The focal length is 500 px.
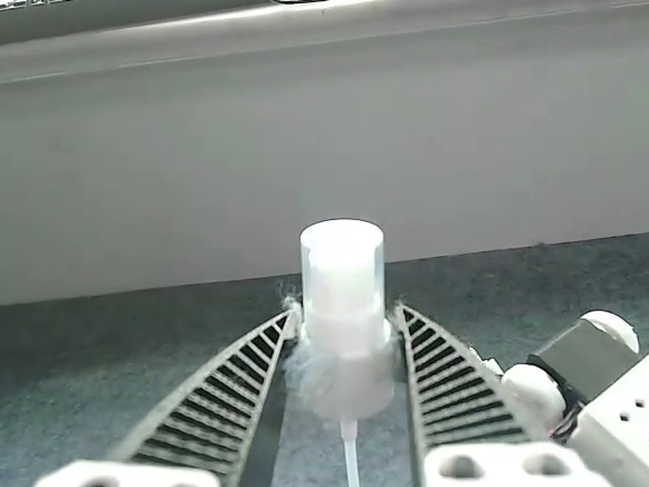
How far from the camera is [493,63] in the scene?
43.9cm

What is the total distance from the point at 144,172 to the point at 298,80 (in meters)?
0.177

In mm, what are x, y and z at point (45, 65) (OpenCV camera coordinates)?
(-223, -142, 409)

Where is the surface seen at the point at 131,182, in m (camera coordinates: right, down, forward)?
(-0.191, -0.060, 0.503)

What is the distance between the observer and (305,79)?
447 millimetres

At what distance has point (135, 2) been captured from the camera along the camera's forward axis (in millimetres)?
397

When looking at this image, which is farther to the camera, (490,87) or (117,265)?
(117,265)

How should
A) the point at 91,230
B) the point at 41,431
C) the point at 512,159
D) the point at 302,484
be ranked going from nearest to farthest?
1. the point at 302,484
2. the point at 41,431
3. the point at 512,159
4. the point at 91,230

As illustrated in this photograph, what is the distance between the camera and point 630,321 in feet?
1.431

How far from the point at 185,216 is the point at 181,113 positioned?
11.0 cm

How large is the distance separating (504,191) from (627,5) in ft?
0.610

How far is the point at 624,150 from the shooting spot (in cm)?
47.9

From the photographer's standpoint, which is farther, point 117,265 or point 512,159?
point 117,265

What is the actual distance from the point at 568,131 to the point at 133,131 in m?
0.406

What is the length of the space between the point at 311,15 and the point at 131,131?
0.203 m

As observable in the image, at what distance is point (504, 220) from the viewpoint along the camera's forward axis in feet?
1.722

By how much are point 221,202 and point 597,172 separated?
37.5 centimetres

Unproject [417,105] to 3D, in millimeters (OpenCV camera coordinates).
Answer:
(85, -126, 460)

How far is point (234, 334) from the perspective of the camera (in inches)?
19.41

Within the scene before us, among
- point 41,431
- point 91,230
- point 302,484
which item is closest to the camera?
point 302,484

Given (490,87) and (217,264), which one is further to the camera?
(217,264)

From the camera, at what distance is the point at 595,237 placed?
53.5 centimetres

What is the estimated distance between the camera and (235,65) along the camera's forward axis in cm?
43.9
